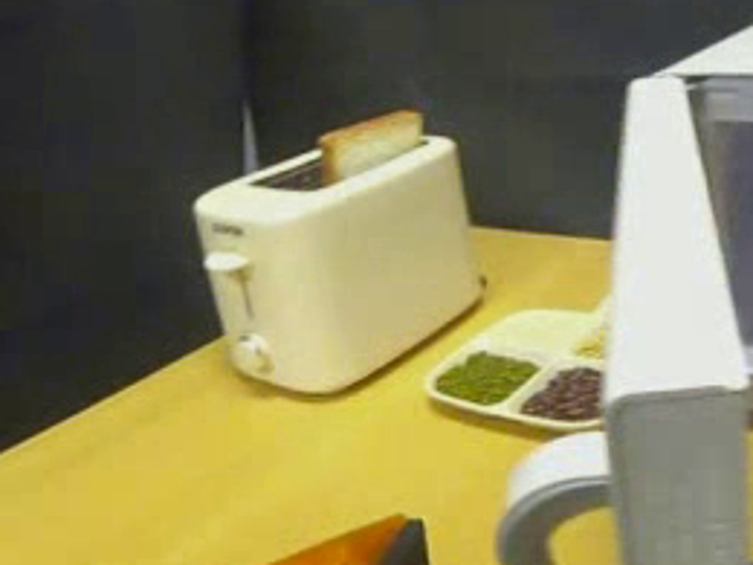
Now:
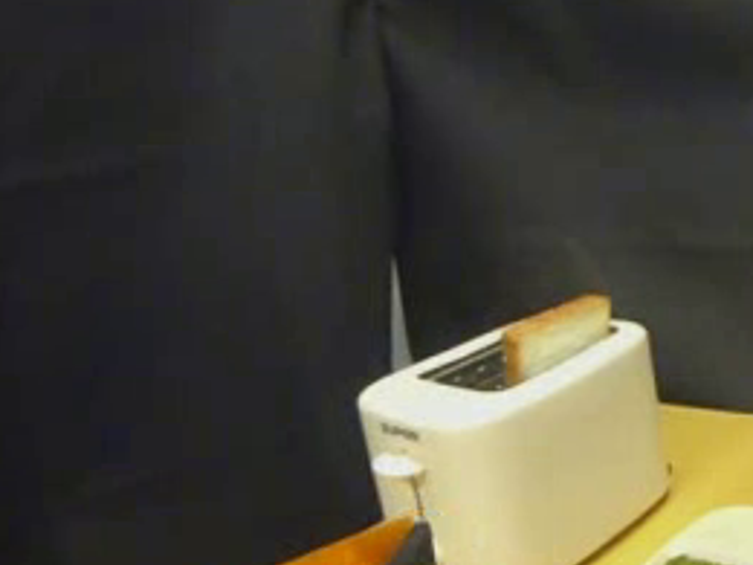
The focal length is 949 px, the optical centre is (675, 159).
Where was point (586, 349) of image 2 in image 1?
[397, 156]
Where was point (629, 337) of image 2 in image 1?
[438, 148]
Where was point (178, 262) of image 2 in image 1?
[48, 110]
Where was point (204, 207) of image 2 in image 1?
[71, 59]
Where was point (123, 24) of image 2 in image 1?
out of view
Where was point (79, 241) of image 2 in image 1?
out of view
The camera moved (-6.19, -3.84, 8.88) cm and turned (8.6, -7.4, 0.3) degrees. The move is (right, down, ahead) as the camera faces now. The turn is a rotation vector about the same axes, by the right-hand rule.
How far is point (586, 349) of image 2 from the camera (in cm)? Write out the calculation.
In image 1: (397, 156)
Lens distortion: too large to triangulate
Depth by eye ≈ 60.3 cm
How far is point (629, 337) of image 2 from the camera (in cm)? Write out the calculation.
In image 1: (438, 148)
Lens distortion: too large to triangulate
Depth by eye ≈ 63.2 cm
